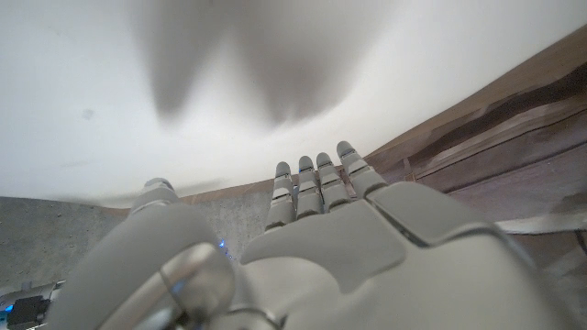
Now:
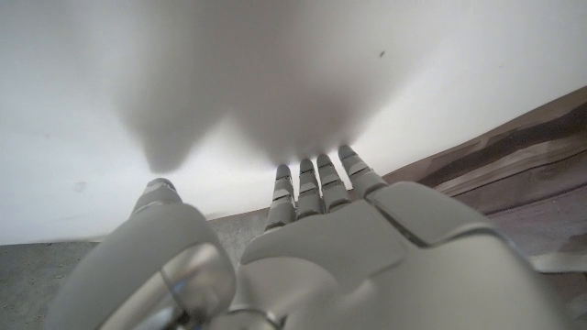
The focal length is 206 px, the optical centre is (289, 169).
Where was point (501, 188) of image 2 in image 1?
[497, 153]
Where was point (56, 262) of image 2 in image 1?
[66, 232]
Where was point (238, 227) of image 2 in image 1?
[239, 204]
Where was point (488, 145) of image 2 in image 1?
[487, 112]
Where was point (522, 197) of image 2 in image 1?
[517, 161]
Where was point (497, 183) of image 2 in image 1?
[494, 149]
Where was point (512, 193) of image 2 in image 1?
[508, 158]
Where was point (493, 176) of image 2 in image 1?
[491, 142]
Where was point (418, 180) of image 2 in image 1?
[417, 154]
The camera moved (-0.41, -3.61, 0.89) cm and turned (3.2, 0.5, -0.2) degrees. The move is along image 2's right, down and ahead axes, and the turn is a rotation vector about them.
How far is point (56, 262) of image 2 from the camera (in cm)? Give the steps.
In image 1: (66, 232)
Lens distortion: small, but non-square pixels can throw off triangulation
Depth: about 54.1 cm
